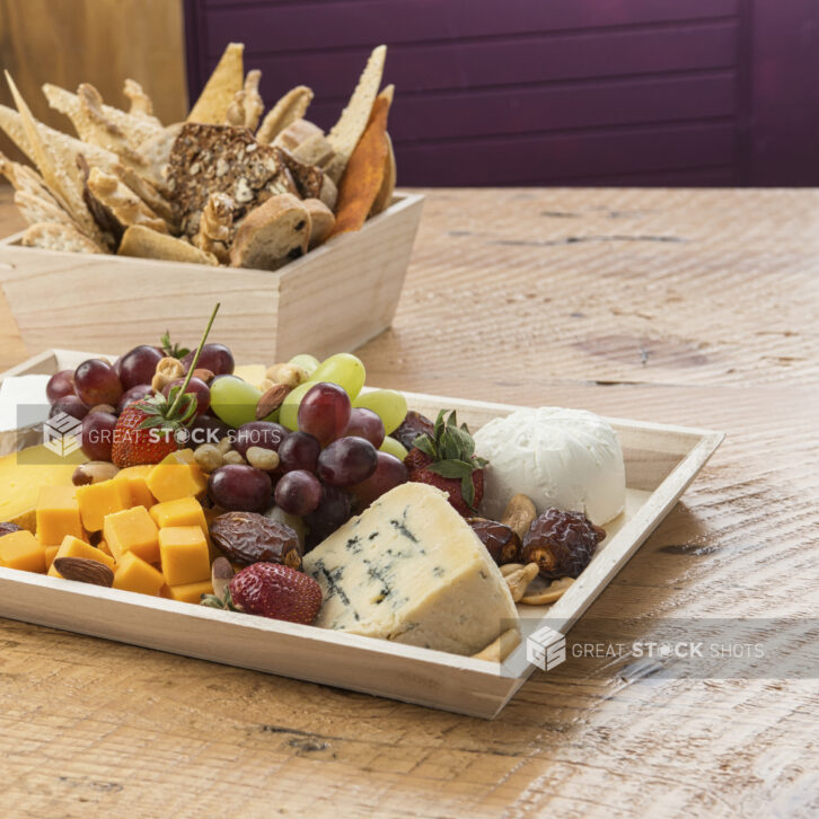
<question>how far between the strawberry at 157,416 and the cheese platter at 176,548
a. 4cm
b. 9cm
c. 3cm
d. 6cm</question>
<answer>b.</answer>
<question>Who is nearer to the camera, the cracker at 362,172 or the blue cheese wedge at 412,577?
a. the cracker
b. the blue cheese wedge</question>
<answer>b.</answer>
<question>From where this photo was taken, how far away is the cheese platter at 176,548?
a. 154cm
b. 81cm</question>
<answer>b.</answer>
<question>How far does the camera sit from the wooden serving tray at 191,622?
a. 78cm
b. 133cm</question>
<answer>a.</answer>
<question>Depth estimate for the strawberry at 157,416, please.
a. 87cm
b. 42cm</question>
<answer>a.</answer>
